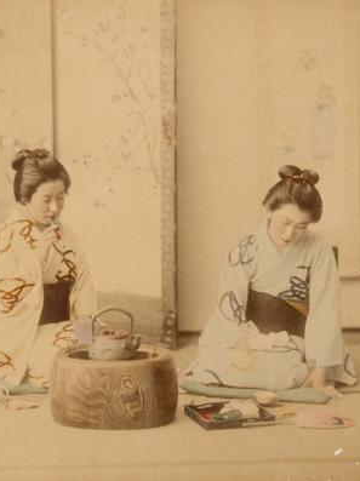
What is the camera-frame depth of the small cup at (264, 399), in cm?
349.0
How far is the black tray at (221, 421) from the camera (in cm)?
331.4
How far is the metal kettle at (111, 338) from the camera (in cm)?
330.5
